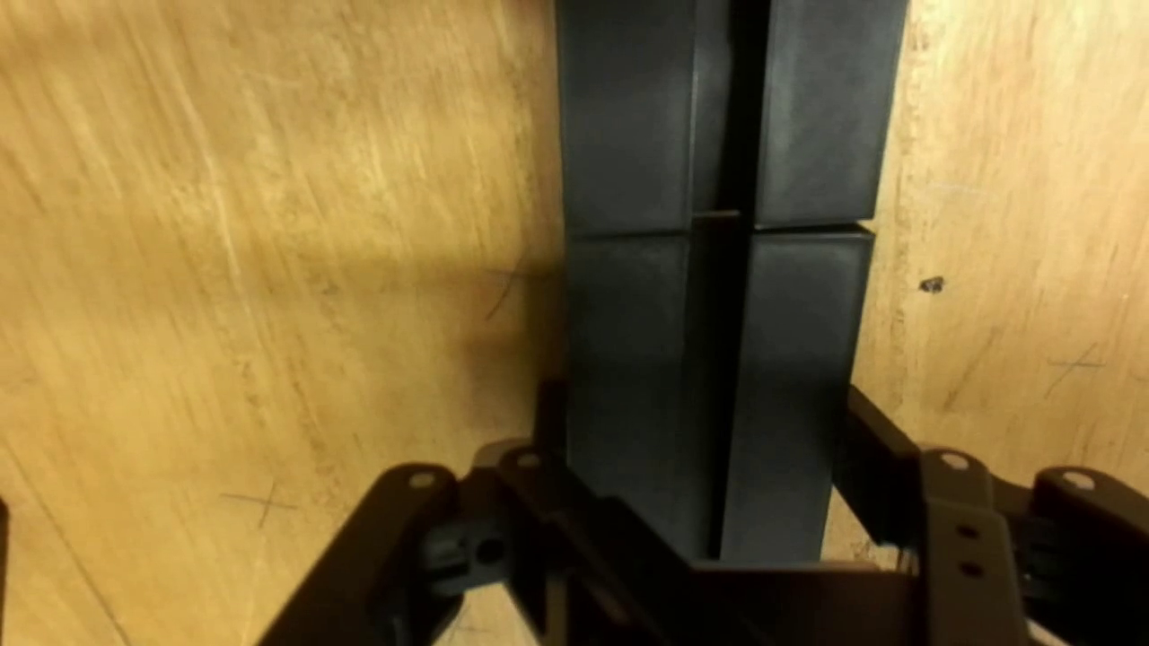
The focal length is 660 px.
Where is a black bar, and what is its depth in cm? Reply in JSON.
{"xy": [794, 359], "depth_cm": 13.7}
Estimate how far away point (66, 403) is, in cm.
15.6
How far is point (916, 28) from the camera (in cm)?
13.4
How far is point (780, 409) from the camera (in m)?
0.14
